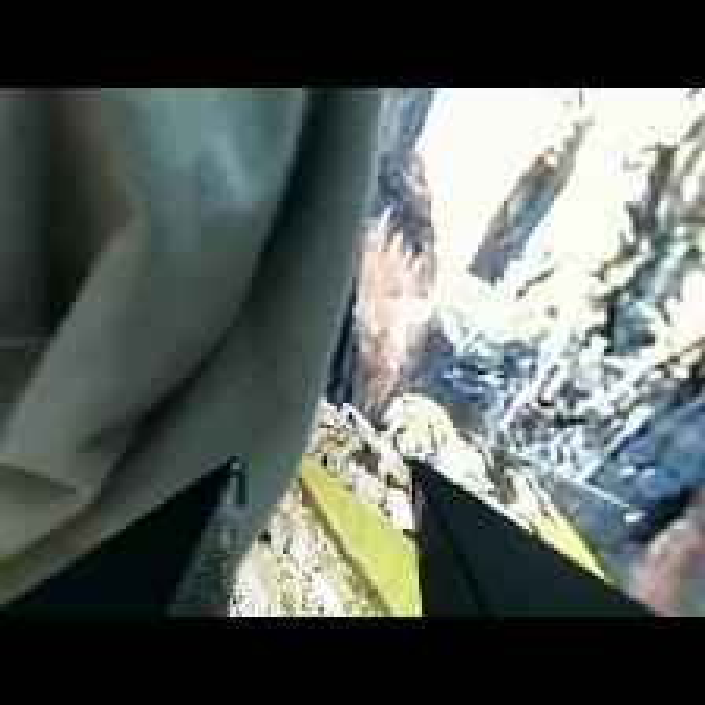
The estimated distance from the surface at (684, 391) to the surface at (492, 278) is 5.0 centimetres.
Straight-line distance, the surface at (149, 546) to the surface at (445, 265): 10.7 centimetres.
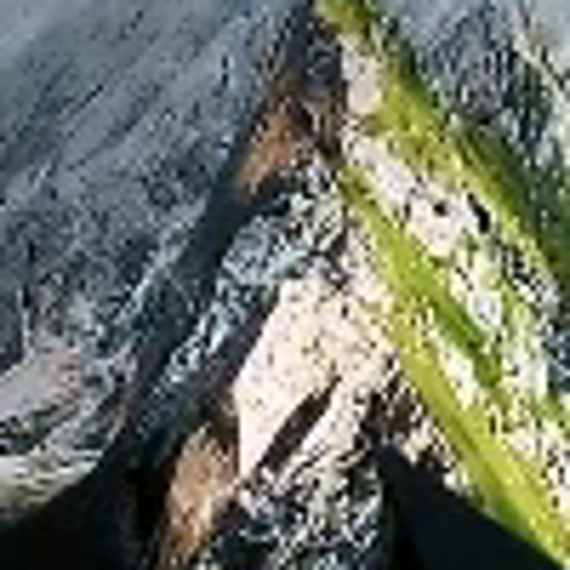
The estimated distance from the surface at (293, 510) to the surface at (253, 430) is 4.3 centimetres.
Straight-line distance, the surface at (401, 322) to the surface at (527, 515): 10.6 centimetres.
